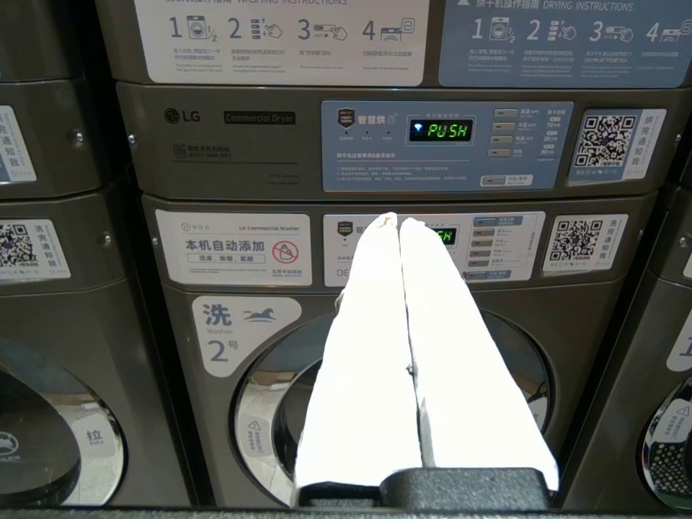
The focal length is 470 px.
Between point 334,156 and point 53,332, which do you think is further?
point 53,332

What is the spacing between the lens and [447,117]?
521 mm

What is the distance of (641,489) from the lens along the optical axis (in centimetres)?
88.0

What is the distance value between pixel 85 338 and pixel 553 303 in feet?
2.203

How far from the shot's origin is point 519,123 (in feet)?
1.733

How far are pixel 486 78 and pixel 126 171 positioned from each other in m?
0.456

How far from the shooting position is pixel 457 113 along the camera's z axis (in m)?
0.518

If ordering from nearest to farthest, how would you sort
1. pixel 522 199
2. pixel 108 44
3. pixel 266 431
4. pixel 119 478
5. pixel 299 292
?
pixel 108 44, pixel 522 199, pixel 299 292, pixel 266 431, pixel 119 478

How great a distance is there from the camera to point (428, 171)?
551 mm

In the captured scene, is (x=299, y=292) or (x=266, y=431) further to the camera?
(x=266, y=431)

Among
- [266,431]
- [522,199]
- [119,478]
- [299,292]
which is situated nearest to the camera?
[522,199]

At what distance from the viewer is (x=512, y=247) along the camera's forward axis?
0.614 metres

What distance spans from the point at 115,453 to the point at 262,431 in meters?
0.260

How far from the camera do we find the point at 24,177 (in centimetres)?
55.2

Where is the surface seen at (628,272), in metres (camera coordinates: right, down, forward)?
(0.435, 0.019, 0.718)

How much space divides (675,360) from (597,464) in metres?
0.283

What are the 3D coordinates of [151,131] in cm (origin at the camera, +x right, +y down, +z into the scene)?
(-21.3, -14.0, 52.6)

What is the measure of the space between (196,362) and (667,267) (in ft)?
2.272

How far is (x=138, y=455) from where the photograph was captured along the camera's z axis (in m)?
0.819

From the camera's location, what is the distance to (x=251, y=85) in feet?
1.643

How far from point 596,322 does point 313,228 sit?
456 mm

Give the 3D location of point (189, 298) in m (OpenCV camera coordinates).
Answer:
(-0.210, 0.052, 0.642)

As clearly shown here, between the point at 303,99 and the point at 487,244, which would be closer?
the point at 303,99
